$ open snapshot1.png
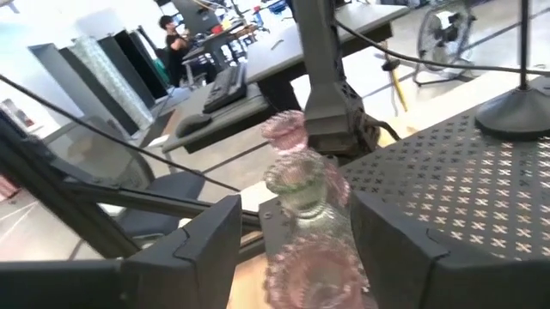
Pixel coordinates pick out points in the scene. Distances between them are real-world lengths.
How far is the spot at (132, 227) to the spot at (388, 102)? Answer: 2.09 meters
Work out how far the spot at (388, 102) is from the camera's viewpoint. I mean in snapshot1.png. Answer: 2.32 meters
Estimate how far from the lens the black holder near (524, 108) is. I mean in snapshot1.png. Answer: 0.23 meters
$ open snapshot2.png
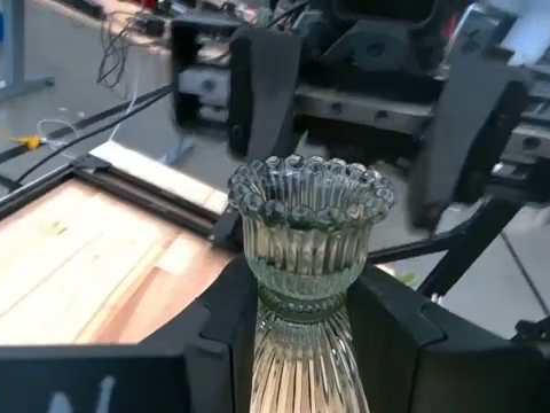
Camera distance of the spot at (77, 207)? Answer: 0.68 meters
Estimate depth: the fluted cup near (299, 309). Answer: 0.09 meters
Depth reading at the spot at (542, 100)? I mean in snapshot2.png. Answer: 0.16 meters
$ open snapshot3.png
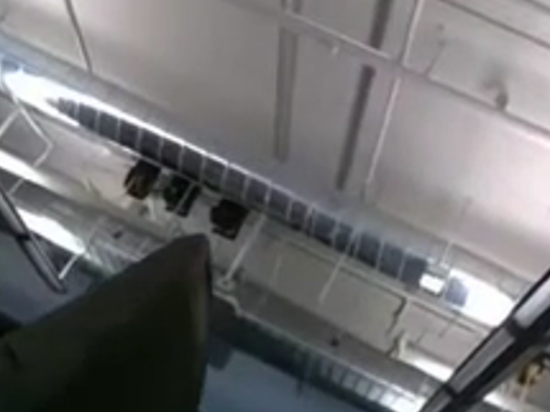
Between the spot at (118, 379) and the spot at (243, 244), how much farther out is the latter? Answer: 3.41 meters
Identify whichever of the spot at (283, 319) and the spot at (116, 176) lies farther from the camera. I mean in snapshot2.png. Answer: The spot at (116, 176)
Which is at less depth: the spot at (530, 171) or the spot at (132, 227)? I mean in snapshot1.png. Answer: The spot at (530, 171)
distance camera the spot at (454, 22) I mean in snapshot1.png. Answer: 2.10 meters
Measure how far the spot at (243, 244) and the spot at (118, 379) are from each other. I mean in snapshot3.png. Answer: 3.42 meters
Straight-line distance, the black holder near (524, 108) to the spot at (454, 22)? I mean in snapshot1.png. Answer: 2.41 meters
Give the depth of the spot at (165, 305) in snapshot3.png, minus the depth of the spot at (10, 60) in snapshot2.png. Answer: -2.43 meters
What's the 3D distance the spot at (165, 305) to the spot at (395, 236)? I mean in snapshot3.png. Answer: 2.81 meters
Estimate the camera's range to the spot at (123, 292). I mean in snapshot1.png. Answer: 0.04 meters
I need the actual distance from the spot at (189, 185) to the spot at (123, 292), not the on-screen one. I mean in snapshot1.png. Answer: 1.64 meters
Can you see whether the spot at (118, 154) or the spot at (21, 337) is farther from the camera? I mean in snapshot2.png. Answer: The spot at (118, 154)
